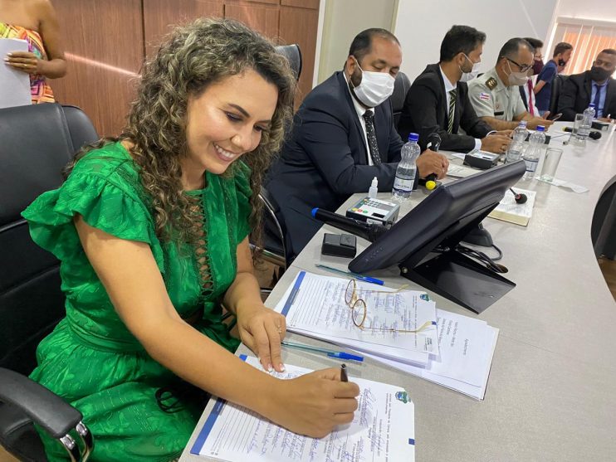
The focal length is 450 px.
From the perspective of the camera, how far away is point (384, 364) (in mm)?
876

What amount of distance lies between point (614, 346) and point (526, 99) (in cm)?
356

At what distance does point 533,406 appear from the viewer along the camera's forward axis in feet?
2.69

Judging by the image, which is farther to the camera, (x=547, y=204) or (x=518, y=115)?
(x=518, y=115)

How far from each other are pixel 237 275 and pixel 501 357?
640 mm

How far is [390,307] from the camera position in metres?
1.04

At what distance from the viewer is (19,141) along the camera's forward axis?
36.1 inches

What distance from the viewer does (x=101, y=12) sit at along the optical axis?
243cm

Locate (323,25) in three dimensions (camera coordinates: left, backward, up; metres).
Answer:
(-0.16, -4.84, 2.20)

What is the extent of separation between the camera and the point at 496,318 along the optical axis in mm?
1068

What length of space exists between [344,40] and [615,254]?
11.1 feet

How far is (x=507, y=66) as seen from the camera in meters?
3.34

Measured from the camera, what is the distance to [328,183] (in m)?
1.89

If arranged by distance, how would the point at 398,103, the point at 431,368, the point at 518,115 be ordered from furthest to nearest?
1. the point at 518,115
2. the point at 398,103
3. the point at 431,368

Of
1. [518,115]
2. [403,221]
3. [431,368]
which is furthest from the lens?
[518,115]

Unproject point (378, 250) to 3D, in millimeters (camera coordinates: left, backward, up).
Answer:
(-172, -1109, -47)

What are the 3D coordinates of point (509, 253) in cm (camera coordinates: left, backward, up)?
(-63, -142, -7)

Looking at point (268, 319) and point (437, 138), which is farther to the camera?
point (437, 138)

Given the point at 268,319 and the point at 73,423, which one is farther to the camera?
the point at 268,319

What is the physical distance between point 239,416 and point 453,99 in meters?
2.62

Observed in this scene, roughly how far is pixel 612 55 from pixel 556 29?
2.32m

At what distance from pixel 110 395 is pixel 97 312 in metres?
0.17

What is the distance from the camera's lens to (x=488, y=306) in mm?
1107
